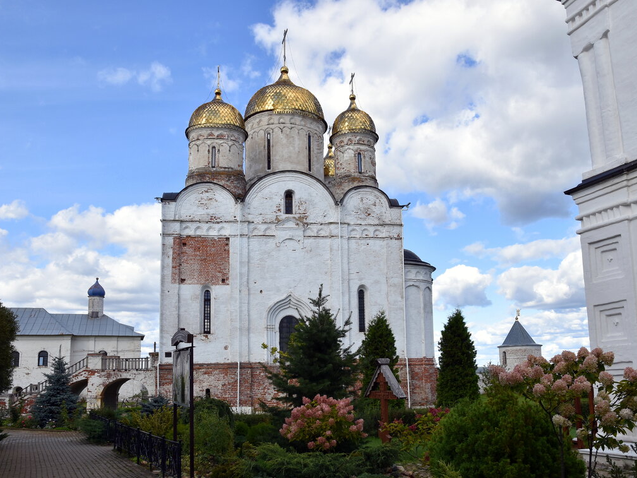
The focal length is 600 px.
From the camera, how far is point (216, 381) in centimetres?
2308

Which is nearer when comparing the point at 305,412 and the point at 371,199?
the point at 305,412

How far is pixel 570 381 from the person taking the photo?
19.3ft

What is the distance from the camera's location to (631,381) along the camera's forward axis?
5708mm

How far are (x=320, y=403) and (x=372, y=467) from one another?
4.51 feet

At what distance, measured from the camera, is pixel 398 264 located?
25.3 meters

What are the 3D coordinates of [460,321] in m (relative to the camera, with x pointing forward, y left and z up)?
(19.55, -4.64, -2.70)

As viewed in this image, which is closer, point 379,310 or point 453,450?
point 453,450

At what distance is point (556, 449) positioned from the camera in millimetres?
6666

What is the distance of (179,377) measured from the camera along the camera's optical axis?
10231 mm

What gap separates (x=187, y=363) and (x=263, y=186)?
51.7 ft

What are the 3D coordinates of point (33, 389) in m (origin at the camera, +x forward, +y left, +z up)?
(28.58, 13.71, -7.25)

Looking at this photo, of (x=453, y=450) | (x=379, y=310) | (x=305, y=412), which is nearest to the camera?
(x=453, y=450)

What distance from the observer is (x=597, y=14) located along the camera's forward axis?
865 centimetres

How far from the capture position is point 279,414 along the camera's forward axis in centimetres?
1143

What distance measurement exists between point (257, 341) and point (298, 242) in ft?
14.4

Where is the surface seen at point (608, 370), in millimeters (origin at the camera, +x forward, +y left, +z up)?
(7988, -3869, -1749)

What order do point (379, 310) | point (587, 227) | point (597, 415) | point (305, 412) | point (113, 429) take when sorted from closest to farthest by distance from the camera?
point (597, 415), point (587, 227), point (305, 412), point (113, 429), point (379, 310)

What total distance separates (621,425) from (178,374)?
7046 mm

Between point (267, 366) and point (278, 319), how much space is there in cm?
200

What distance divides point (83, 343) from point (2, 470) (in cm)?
3147

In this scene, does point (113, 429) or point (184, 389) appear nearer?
point (184, 389)

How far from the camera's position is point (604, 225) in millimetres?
8102
